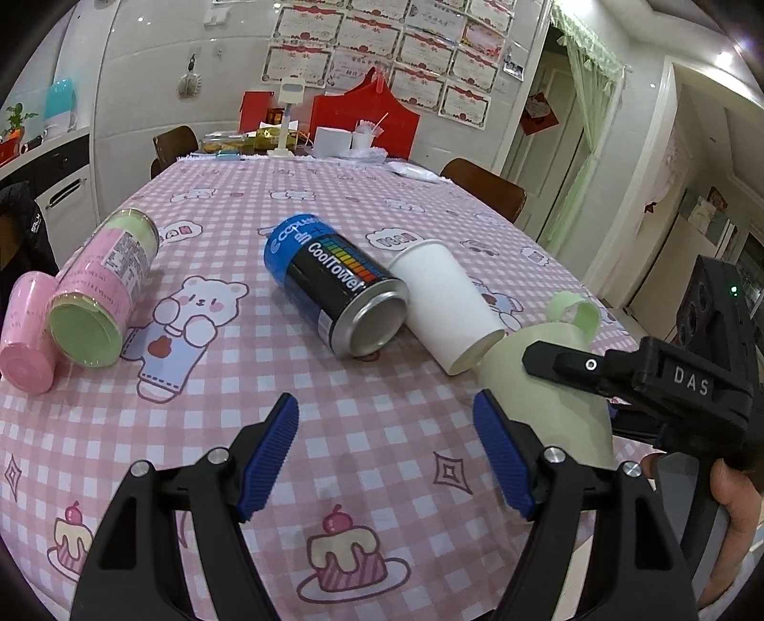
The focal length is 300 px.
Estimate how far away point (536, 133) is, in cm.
175.5
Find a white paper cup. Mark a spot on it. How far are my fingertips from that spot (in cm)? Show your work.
Where the fingertips would meet: pixel (383, 396), depth ≈ 13.1 cm
White paper cup: pixel (452, 320), depth ≈ 19.4 cm
Forward = object depth - fingertip depth = 19.4 - 13.1 = 6.3 cm
Right of the fingertips ≈ 4.6 cm
Down from the fingertips ≈ -3.4 cm
Straight-line distance = sqrt(forward^2 + right^2 + down^2) = sqrt(6.3^2 + 4.6^2 + (-3.4)^2) = 8.5 cm
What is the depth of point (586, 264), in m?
1.834
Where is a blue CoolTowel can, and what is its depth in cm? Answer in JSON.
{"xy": [354, 303], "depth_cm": 16.6}
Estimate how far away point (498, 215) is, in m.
0.681
